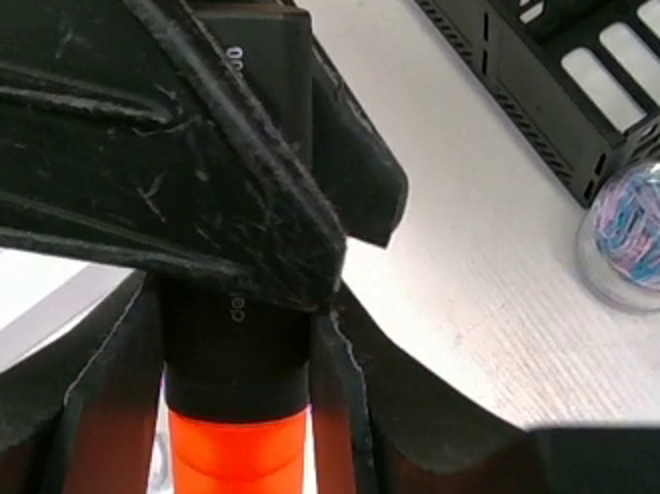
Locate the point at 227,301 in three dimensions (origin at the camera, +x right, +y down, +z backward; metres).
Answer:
(-0.018, 0.009, -0.134)

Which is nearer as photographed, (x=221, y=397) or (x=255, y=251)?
(x=255, y=251)

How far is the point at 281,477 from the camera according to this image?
15.4 centimetres

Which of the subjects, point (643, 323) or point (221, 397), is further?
point (643, 323)

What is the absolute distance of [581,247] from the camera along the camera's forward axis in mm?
371

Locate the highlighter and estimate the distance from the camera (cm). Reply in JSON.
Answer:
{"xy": [237, 459], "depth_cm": 14.8}

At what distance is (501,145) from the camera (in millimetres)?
412

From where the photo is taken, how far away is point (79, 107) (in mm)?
112

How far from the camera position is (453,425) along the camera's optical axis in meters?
0.08

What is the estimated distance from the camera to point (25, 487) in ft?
0.18

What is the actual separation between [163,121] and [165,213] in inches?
0.55

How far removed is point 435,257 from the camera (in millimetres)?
404

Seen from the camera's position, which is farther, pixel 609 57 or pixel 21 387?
pixel 609 57

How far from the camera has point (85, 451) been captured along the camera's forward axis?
71 millimetres

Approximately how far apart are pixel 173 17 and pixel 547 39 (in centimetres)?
34.5

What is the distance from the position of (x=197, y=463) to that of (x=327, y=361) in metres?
0.06

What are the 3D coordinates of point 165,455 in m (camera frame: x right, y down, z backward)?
(-0.082, 0.102, -0.388)

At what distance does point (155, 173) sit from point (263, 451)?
61 millimetres
